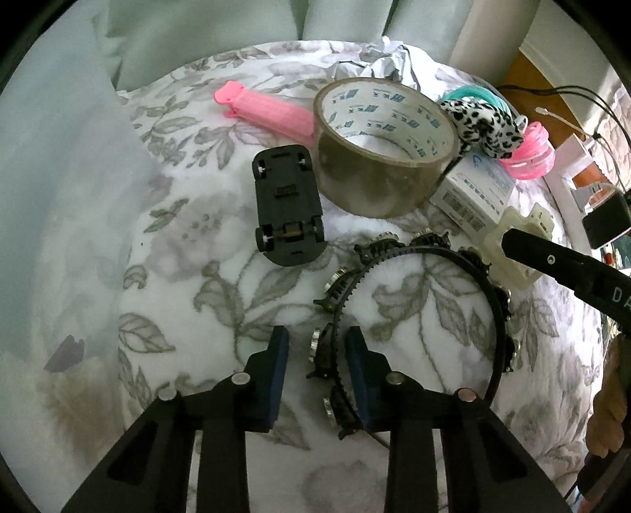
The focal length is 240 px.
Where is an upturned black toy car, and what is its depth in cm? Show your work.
Pixel: (288, 209)
Edges: (257, 210), (320, 201)
Apparent size = sqrt((320 - 257)^2 + (210 - 201)^2) = 64 px
Physical size ≈ 3.3 cm
Distance = focal length * physical size / apparent size = 240 * 3.3 / 64 = 12.4 cm
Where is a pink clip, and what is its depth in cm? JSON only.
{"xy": [264, 109], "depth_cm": 14.9}
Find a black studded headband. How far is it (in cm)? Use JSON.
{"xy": [418, 248], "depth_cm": 12.9}
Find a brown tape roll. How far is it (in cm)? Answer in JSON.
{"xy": [383, 146], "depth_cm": 16.1}
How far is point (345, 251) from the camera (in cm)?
13.5
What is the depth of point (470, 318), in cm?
12.3
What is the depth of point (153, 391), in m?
0.107
